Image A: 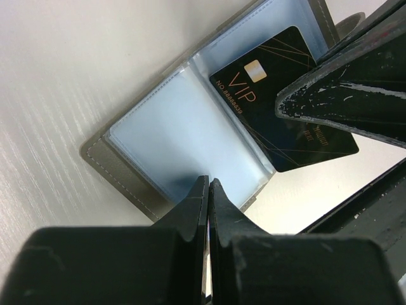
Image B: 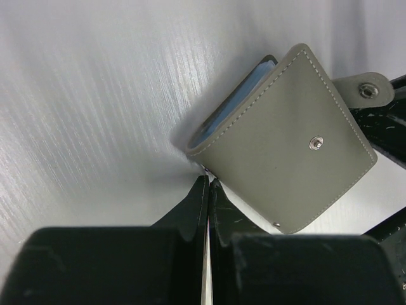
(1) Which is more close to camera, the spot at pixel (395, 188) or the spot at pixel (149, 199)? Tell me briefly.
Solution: Looks like the spot at pixel (149, 199).
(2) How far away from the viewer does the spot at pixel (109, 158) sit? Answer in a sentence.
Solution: The spot at pixel (109, 158) sits about 126 millimeters away.
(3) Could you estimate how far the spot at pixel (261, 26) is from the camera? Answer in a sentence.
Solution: Its depth is about 140 millimeters.
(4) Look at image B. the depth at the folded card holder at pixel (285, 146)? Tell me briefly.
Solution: 134 millimeters from the camera.
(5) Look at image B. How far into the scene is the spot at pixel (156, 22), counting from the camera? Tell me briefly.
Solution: Roughly 118 millimeters.
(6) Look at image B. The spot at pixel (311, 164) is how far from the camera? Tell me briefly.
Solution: Close to 144 millimeters.
